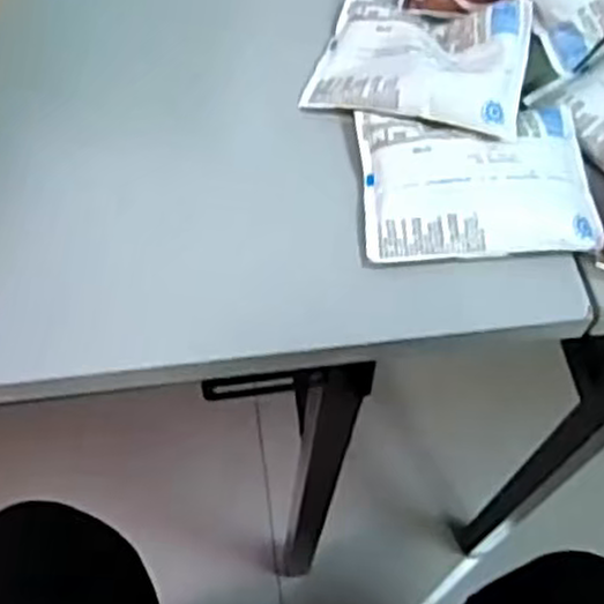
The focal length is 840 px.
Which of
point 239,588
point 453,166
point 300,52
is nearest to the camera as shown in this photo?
point 453,166

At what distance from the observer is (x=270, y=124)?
51.4 cm

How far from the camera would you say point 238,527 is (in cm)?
114.7

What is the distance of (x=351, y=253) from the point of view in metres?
0.482

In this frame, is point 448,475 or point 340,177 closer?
point 340,177

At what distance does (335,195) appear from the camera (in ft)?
1.619

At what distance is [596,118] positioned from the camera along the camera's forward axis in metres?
0.494

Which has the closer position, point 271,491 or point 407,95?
point 407,95

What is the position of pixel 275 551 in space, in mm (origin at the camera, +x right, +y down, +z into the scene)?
(-35, 320, 1141)

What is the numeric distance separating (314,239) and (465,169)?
96 mm

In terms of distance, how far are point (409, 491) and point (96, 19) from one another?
0.835 meters

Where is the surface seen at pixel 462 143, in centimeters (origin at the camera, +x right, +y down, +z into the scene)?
(9.0, -8.9, 47.1)

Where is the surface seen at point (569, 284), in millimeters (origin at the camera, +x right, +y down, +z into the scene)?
(145, -10, 465)

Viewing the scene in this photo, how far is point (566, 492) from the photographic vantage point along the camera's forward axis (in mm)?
1210

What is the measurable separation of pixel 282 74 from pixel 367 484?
76.6 cm

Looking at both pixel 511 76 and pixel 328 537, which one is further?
pixel 328 537

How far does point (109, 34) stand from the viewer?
1.745ft

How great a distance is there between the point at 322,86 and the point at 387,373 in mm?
731

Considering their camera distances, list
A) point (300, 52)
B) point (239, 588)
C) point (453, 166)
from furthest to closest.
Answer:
point (239, 588)
point (300, 52)
point (453, 166)

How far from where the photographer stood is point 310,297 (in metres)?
0.489

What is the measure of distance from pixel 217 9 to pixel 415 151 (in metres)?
0.182

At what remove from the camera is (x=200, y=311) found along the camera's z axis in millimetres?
506

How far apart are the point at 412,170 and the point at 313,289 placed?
0.290ft
